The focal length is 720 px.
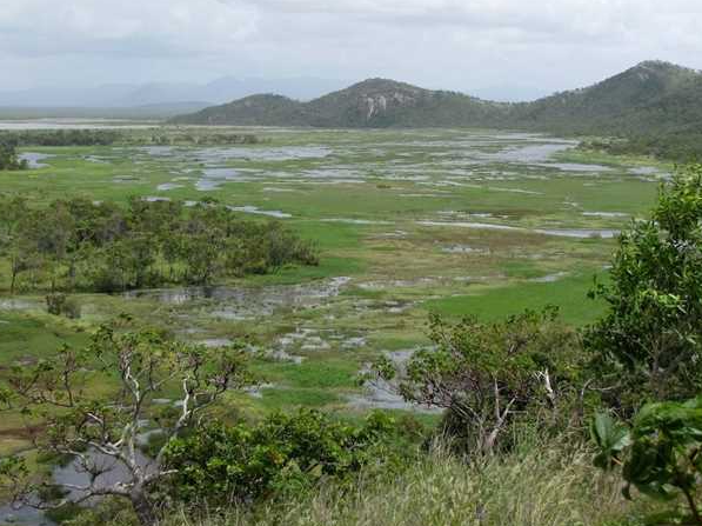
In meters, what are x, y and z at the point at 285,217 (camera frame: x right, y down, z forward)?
(-6.52, -4.59, 71.82)

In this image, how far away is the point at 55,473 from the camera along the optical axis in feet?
83.3

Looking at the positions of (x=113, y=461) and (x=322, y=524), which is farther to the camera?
(x=113, y=461)

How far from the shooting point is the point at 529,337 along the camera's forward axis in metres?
21.5

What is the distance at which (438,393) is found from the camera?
18936mm

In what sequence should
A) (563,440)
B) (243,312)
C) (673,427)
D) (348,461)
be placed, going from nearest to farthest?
(673,427), (563,440), (348,461), (243,312)

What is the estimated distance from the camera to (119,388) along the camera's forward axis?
32.7 m

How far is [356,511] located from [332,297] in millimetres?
38307

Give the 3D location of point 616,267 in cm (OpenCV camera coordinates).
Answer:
(445, 8, 1191)

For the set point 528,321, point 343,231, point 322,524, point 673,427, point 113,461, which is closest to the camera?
point 673,427

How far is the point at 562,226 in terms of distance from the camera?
67.6 m

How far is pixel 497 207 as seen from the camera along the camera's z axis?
257ft

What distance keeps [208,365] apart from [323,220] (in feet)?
128

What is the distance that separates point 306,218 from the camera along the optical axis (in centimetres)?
7150

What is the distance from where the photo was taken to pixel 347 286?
48.0 meters

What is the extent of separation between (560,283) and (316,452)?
108ft

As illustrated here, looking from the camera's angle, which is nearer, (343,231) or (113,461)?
(113,461)

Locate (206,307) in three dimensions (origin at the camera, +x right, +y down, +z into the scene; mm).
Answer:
(-8829, 2707, 44643)

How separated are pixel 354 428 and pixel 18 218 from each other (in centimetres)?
5583

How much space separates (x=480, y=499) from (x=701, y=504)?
1842 mm

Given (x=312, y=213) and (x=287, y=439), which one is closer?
(x=287, y=439)

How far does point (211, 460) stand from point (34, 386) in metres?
18.5

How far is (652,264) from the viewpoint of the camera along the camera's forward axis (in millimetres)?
11508
